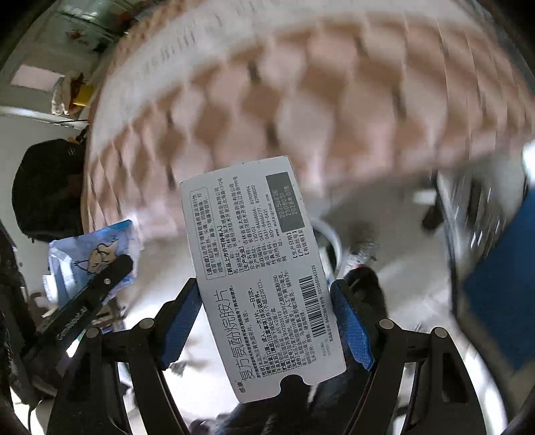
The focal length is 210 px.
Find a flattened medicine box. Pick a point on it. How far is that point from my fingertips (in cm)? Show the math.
Where the fingertips would meet: pixel (268, 282), depth ≈ 12.9 cm
Flattened medicine box: pixel (264, 278), depth ≈ 10.5 cm
Ahead = object depth − fingertip depth = 10.5 − 12.9 = -2.4 cm
Right of the fingertips ≈ -0.2 cm
Down from the fingertips ≈ -0.9 cm
Total distance = √(ahead² + right² + down²) = √((-2.4)² + (-0.2)² + (-0.9)²) = 2.6 cm
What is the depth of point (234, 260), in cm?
10.6
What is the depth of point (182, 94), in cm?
18.2
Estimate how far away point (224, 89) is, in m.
0.164
